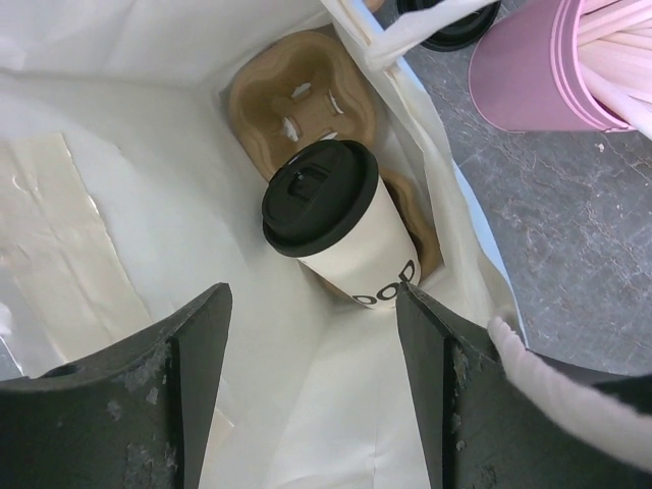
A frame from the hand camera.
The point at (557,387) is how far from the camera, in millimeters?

It's roughly 62 mm from the lens.

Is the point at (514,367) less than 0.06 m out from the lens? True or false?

False

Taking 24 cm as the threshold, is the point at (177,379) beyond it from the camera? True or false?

False

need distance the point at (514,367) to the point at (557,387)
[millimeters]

About 16 mm.

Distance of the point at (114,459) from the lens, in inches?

3 in, roughly.

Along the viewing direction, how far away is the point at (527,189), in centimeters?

Its depth is about 39 cm.

